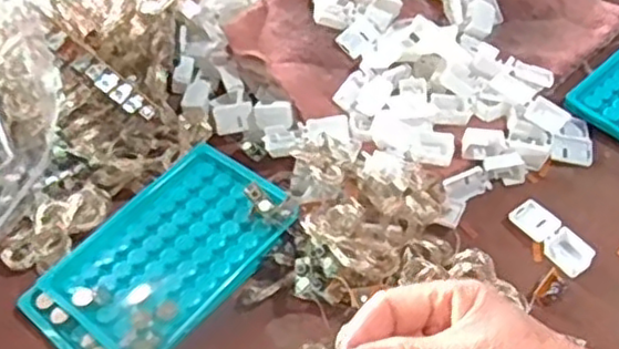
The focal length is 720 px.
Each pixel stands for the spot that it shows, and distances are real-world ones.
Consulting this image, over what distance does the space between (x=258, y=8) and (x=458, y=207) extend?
214 millimetres

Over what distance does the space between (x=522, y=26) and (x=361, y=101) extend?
153mm

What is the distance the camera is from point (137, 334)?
1.338 ft

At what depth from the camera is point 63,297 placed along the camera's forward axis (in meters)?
0.43

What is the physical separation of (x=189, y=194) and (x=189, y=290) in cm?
7.4

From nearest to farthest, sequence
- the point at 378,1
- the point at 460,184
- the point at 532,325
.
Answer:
the point at 532,325 → the point at 460,184 → the point at 378,1

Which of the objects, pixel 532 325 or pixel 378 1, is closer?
pixel 532 325

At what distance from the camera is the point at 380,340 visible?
292mm

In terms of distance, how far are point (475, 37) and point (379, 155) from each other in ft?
0.44

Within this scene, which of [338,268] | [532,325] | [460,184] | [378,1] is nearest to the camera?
[532,325]

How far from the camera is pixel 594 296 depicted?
1.317 feet

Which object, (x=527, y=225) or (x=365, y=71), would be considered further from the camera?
(x=365, y=71)

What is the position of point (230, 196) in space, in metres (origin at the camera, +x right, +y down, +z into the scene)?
(-0.048, 0.014, 0.464)

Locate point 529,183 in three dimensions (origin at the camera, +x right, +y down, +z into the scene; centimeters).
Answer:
(14.4, 0.6, 45.9)

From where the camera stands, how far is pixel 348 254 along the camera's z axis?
0.40 meters

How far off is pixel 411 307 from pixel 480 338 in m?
0.04

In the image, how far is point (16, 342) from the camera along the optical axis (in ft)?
1.45

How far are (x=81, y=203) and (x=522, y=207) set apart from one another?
27.8 cm

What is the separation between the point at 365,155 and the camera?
466 mm

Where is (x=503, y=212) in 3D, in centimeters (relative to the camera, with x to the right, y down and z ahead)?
(12.3, 2.4, 44.8)

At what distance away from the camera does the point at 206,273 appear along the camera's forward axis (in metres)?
0.43

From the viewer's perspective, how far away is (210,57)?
0.56m

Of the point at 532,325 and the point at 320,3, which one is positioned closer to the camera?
the point at 532,325
